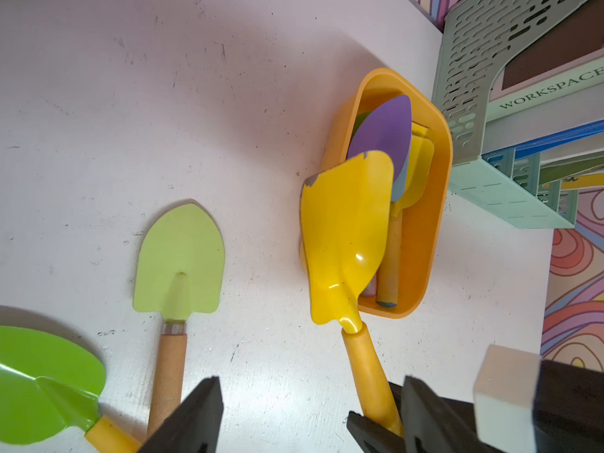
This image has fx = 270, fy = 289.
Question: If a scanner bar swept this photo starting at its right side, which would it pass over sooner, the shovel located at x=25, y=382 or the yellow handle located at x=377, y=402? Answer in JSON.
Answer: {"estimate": "the yellow handle"}

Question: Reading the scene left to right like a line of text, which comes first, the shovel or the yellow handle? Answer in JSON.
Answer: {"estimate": "the shovel"}

